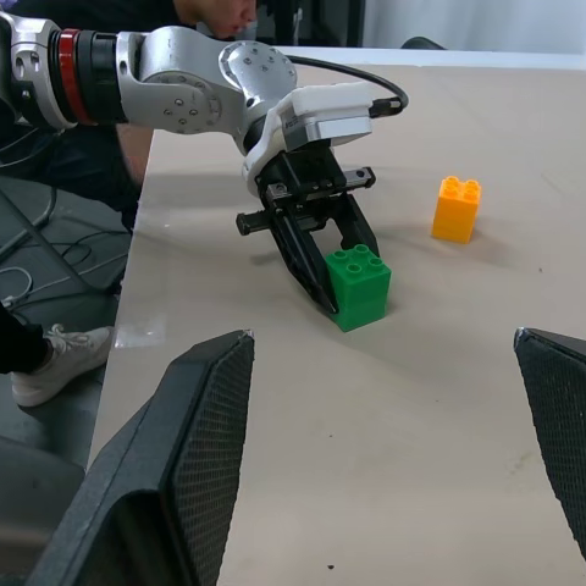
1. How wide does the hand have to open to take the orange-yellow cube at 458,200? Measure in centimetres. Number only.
2.9
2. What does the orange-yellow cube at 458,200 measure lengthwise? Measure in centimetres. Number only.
4.5
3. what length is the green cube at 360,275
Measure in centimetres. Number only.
4.7
